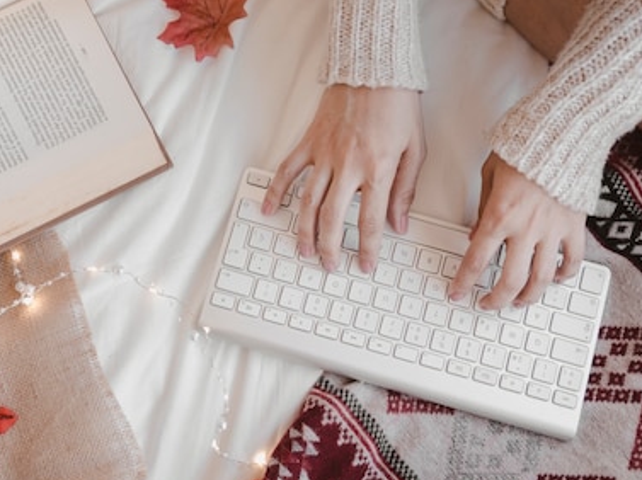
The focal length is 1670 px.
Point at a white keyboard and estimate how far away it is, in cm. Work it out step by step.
Location: (407, 319)
Opposite edges: (217, 261), (588, 370)
Size in the image = √((588 − 217)² + (370 − 261)²) = 387 px
Real size ≈ 27.0 cm
Depth = focal length × real size ÷ size in the image = 1670 × 27.0 ÷ 387 = 116.5 cm
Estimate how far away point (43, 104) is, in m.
1.210
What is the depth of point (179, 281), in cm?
120.5
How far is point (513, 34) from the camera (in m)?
1.231
